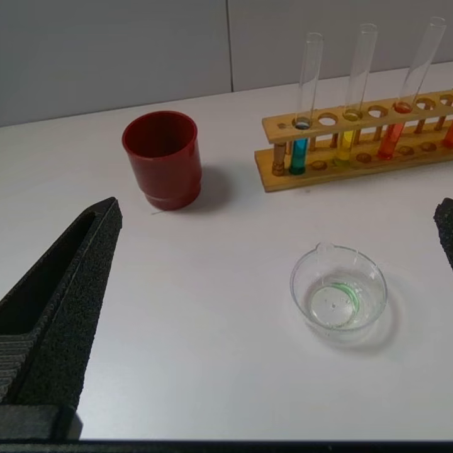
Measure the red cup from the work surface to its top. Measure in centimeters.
8.1 cm.
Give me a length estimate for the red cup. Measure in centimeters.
11.2 cm.
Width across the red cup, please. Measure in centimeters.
7.5 cm.
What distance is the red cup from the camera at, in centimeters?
49.7 cm.
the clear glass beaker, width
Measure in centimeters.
9.3 cm.
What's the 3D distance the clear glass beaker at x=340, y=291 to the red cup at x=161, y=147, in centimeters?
27.1 cm.
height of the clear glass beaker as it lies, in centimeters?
1.7 cm.
